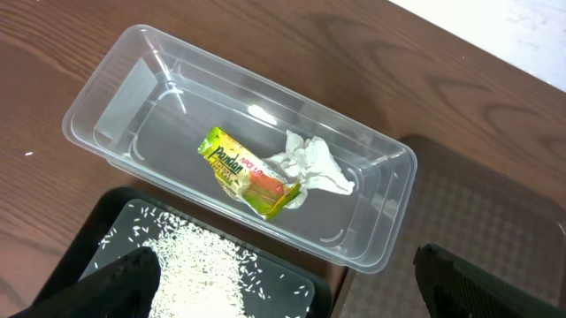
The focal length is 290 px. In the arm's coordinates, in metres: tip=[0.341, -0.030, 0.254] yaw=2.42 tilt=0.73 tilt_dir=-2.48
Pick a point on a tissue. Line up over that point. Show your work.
Tissue: at (305, 163)
Where the gripper would land: (247, 241)
Gap right in the image ≈ 0.062 m
Gap up in the image ≈ 0.090 m
Image right, in the arm's axes = (cos(yaw), sin(yaw)) = (cos(2.42), sin(2.42)) = (-0.751, 0.661)
Image up, in the arm's axes = (-sin(yaw), cos(yaw)) = (-0.661, -0.751)
Move = gap right × image right + gap up × image up = 0.062 × (-0.751, 0.661) + 0.090 × (-0.661, -0.751) = (-0.106, -0.027) m
Target = tip + move = (0.341, -0.030) + (-0.106, -0.027) = (0.235, -0.057) m
Length of the move = √((-0.106)² + (-0.027)²) = 0.109 m
Lined up to begin with (within 0.02 m)? 0.109 ≥ 0.02, so no
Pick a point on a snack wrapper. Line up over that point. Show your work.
Snack wrapper: at (252, 184)
Where the gripper would land: (247, 241)
Gap right in the image ≈ 0.002 m
Gap up in the image ≈ 0.066 m
Image right, in the arm's axes = (cos(yaw), sin(yaw)) = (cos(2.42), sin(2.42)) = (-0.751, 0.661)
Image up, in the arm's axes = (-sin(yaw), cos(yaw)) = (-0.661, -0.751)
Move = gap right × image right + gap up × image up = 0.002 × (-0.751, 0.661) + 0.066 × (-0.661, -0.751) = (-0.045, -0.048) m
Target = tip + move = (0.341, -0.030) + (-0.045, -0.048) = (0.296, -0.078) m
Length of the move = √((-0.045)² + (-0.048)²) = 0.066 m
Lined up to begin with (within 0.02 m)? 0.066 ≥ 0.02, so no
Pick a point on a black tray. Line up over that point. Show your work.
Black tray: at (85, 253)
Where the gripper would land: (247, 241)
Gap right in the image ≈ -0.177 m
Gap up in the image ≈ -0.013 m
Image right, in the arm's axes = (cos(yaw), sin(yaw)) = (cos(2.42), sin(2.42)) = (-0.751, 0.661)
Image up, in the arm's axes = (-sin(yaw), cos(yaw)) = (-0.661, -0.751)
Move = gap right × image right + gap up × image up = -0.177 × (-0.751, 0.661) + (-0.013) × (-0.661, -0.751) = (0.142, -0.107) m
Target = tip + move = (0.341, -0.030) + (0.142, -0.107) = (0.483, -0.137) m
Length of the move = √(0.142² + (-0.107)²) = 0.178 m
Lined up to begin with (within 0.02 m)? 0.178 ≥ 0.02, so no
